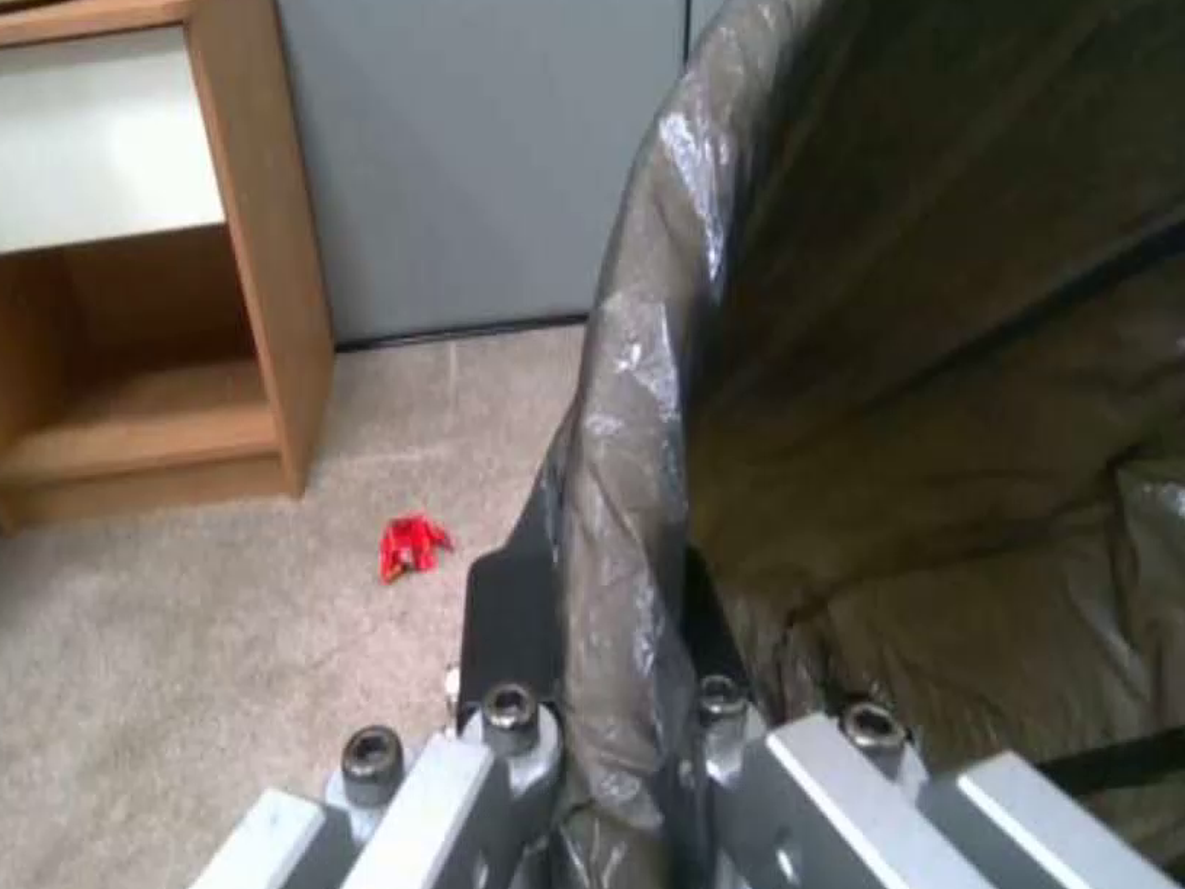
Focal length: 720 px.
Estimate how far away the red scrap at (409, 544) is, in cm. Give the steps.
Physical span ≈ 7.9 cm
Opposite edges: (380, 554), (445, 533)
Span in pixels = √((445 - 380)² + (554 - 533)²) = 68 px
Depth = focal length · physical span / span in pixels = 720 · 7.9 / 68 = 83.6 cm
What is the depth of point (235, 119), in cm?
80.3
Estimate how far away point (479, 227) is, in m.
1.15
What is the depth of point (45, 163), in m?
0.75
